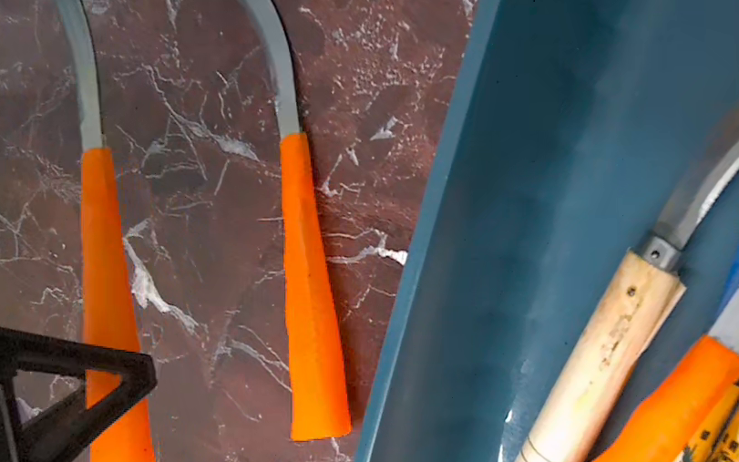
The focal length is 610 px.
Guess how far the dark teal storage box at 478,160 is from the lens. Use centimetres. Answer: 20 centimetres
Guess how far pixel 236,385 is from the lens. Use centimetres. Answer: 36 centimetres
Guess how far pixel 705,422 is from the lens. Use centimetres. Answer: 18 centimetres
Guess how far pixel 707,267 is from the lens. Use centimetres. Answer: 20 centimetres
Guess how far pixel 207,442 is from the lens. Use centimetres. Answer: 38 centimetres
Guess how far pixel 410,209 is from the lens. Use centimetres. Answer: 30 centimetres
